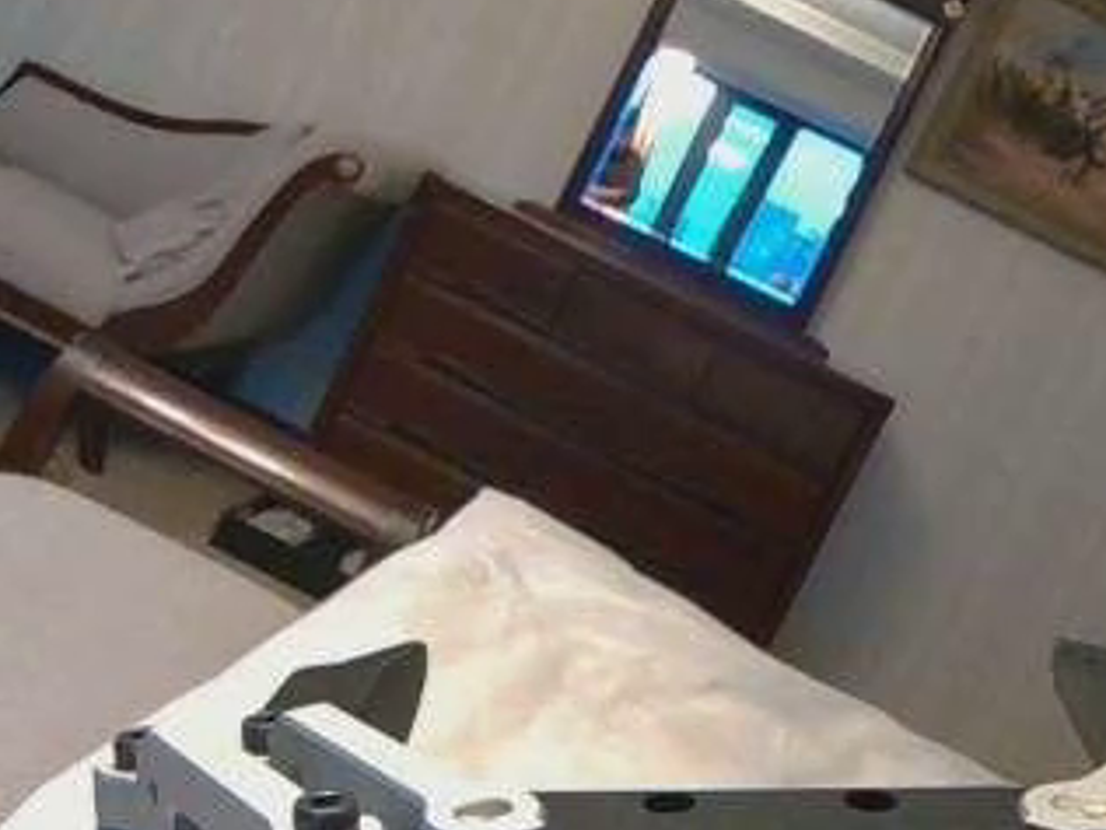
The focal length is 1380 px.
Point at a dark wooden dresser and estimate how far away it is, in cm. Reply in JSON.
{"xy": [526, 362], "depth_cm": 300.8}
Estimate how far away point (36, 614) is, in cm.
122.4
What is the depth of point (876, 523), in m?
3.460
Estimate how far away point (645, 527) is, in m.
3.015
